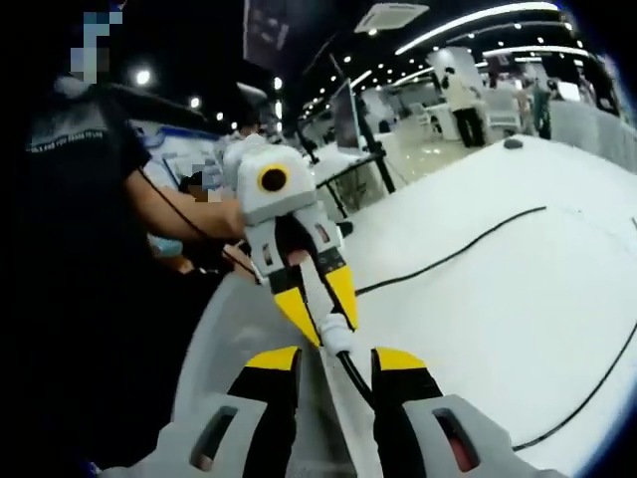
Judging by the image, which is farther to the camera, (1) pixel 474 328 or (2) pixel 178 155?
(2) pixel 178 155

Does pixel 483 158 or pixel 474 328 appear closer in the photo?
pixel 474 328

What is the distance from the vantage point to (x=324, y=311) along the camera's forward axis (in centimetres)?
37.7

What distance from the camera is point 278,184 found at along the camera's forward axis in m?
0.15

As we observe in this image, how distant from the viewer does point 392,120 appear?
457.7cm

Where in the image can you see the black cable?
(354, 381)

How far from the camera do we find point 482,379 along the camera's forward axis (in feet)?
0.50

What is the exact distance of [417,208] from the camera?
0.51 meters

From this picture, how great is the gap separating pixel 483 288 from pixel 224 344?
15.09 inches

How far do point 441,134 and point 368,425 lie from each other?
188.21 inches

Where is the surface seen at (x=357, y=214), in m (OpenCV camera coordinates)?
(0.094, -0.100, 0.646)

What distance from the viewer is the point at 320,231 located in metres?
0.17

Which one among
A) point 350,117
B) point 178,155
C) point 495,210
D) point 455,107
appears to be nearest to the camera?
point 495,210

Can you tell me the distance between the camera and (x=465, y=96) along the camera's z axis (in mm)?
2102

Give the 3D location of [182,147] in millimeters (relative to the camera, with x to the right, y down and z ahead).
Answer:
(-1985, -1356, 2145)

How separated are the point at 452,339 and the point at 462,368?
4.7cm

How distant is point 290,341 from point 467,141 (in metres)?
3.86

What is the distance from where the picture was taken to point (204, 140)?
2556 millimetres
